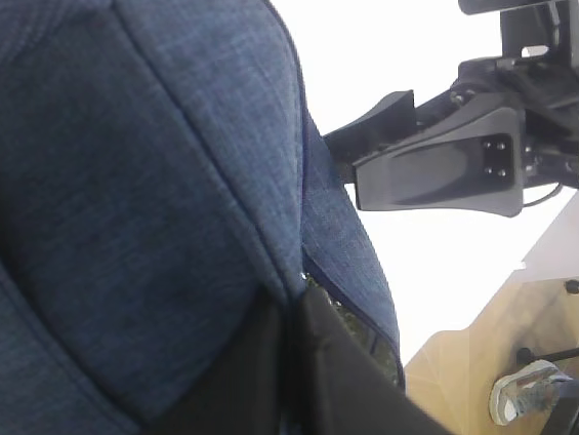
Prompt: For this image, determine the depth of the spot at pixel (399,69).
Response: 516 millimetres.

Prompt: Estimate the distance between the camera and the spot at pixel (84,156).
Response: 96 millimetres.

Prompt: Where along the depth axis is the spot at pixel (198,431), counting from the camera?
Response: 67 millimetres.

Prompt: Which lies at a shorter distance from the camera: the spot at pixel (191,239) or the spot at pixel (295,20)?
Response: The spot at pixel (191,239).

